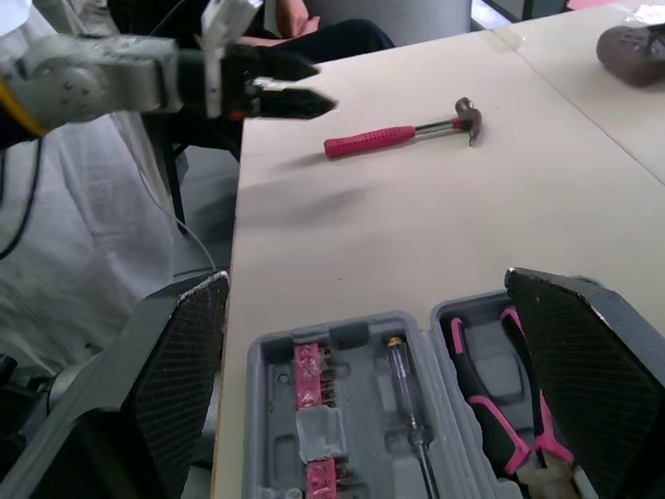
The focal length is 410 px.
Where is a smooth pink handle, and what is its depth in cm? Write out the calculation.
Pixel: (384, 137)
Endpoints: (325, 149), (414, 132)
Size in the image = √((414 − 325)² + (149 − 132)²) = 91 px
Real size ≈ 10.2 cm
Depth = focal length × real size / size in the image = 410 × 10.2 / 91 = 46.0 cm
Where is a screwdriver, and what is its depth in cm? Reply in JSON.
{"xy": [402, 374], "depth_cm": 26.3}
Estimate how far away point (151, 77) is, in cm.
34.3
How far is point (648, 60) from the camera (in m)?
0.442
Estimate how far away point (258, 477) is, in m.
0.234
